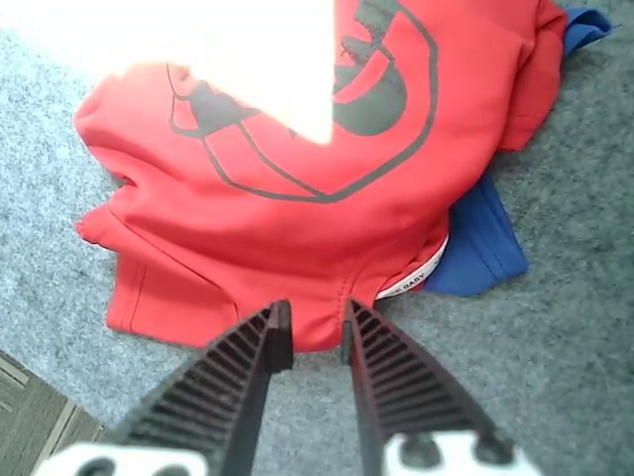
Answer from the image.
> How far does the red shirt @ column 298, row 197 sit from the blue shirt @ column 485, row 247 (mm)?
106 millimetres
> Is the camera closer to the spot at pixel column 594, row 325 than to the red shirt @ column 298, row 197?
no
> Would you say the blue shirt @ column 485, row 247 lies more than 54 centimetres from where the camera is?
no
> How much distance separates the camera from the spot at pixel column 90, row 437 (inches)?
41.5 inches
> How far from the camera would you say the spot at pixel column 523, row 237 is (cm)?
24.0 centimetres
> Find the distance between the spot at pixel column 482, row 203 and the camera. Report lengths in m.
0.238 metres
